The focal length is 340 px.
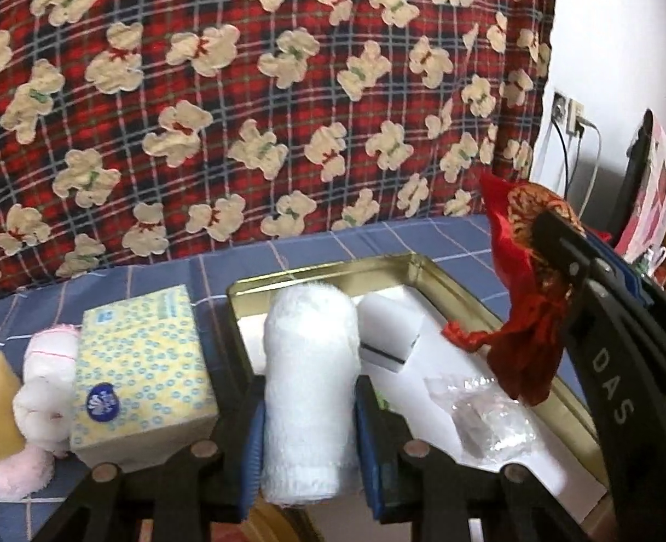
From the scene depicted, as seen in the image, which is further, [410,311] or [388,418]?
[410,311]

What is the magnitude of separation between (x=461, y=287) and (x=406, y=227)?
0.760ft

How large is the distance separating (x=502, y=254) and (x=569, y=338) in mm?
63

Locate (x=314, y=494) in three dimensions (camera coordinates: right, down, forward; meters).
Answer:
(-0.004, 0.062, 0.078)

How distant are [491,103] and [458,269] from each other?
1.006 feet

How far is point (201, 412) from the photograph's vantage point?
0.156m

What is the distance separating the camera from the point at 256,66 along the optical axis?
0.306 m

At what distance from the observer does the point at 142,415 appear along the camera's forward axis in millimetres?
146

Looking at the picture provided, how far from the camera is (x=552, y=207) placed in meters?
0.129

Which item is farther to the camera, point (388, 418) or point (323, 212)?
point (323, 212)

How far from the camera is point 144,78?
25.1 cm

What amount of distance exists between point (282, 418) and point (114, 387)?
13.2 centimetres

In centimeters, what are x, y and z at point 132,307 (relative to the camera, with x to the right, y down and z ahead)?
(-14.9, 2.5, 21.7)

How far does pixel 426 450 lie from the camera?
2.95 inches

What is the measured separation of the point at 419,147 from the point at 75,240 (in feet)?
1.555

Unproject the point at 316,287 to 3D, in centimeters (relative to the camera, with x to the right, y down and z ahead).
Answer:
(-0.6, 0.6, 12.6)

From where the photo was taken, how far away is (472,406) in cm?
21.4

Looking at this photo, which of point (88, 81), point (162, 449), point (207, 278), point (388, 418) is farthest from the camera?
point (207, 278)

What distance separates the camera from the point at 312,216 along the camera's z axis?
457mm

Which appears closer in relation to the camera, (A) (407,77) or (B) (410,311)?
(B) (410,311)

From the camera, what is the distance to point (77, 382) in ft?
0.507

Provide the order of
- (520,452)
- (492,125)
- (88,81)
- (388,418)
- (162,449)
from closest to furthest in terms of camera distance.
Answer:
(388,418)
(162,449)
(520,452)
(88,81)
(492,125)

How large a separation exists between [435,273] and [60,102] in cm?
41.0
